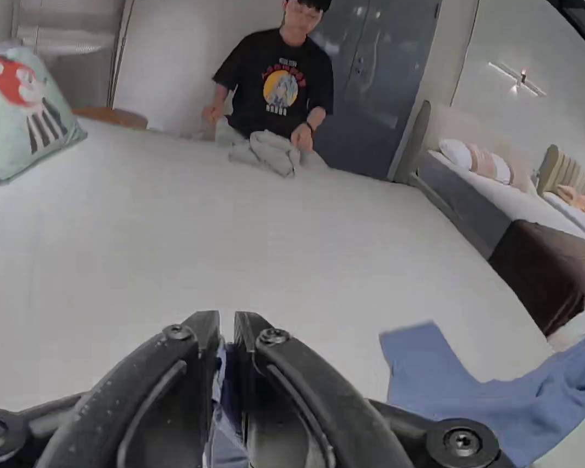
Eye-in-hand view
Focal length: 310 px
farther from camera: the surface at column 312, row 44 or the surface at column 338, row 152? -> the surface at column 338, row 152
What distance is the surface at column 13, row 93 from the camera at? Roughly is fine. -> about 52 cm
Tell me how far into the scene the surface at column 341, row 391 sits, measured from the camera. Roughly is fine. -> about 7 cm
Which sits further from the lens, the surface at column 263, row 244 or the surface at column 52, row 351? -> the surface at column 263, row 244
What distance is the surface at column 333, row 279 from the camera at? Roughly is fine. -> about 66 cm
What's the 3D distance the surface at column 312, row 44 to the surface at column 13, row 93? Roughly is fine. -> about 123 cm
